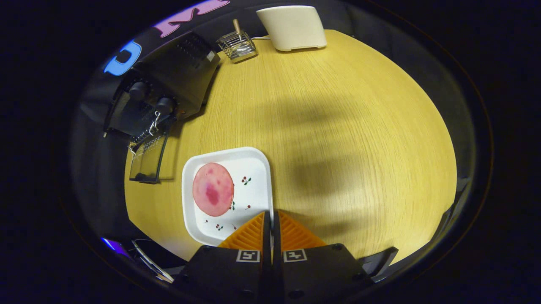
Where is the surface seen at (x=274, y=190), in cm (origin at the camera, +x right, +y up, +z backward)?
(0.0, -4.6, -16.3)

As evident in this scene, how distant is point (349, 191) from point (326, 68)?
23.6 cm

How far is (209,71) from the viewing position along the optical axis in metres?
0.236

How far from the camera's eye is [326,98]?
173 millimetres

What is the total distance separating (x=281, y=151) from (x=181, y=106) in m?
0.200

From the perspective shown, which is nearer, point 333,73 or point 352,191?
point 352,191

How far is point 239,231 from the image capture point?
0.100 metres

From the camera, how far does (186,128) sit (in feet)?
0.813

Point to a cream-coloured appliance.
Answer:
(292,27)

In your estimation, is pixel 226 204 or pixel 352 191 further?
pixel 226 204

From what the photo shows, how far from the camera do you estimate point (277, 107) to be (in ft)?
0.628

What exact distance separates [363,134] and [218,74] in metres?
0.358

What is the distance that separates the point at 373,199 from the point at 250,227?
140 mm

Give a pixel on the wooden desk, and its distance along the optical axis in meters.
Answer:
[338,126], 0.159 meters

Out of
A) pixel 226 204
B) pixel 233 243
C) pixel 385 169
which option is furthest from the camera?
pixel 226 204

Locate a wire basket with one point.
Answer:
[237, 45]

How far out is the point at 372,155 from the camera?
0.138 m

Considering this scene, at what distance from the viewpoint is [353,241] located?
117 mm

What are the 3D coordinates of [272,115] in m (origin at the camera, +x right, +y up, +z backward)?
(-0.003, 0.069, -0.190)

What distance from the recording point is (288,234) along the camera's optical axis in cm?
9.6
